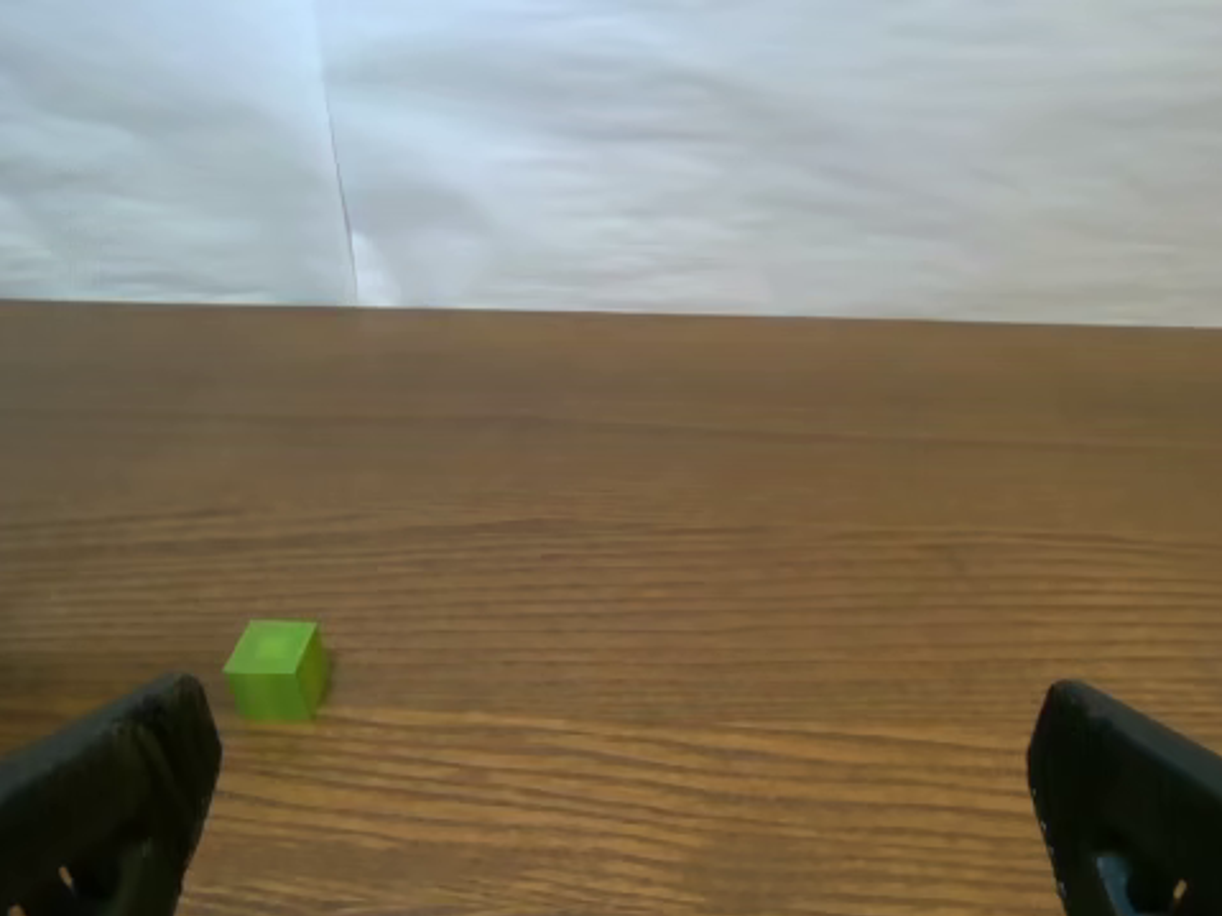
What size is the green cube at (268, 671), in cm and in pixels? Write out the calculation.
Real size ≈ 3.6 cm
Edge pixels: (225, 671), (327, 671)
Size in pixels = 327 - 225 = 102 px
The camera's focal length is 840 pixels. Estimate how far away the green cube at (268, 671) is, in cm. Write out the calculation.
Distance = focal length · real size / size in pixels = 840 · 3.6 / 102 = 29.6 cm
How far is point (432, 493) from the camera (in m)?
0.440
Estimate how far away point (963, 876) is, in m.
0.260
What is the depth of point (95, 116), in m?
0.580
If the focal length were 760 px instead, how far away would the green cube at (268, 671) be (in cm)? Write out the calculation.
Distance = focal length · real size / size in pixels = 760 · 3.6 / 102 = 26.8 cm
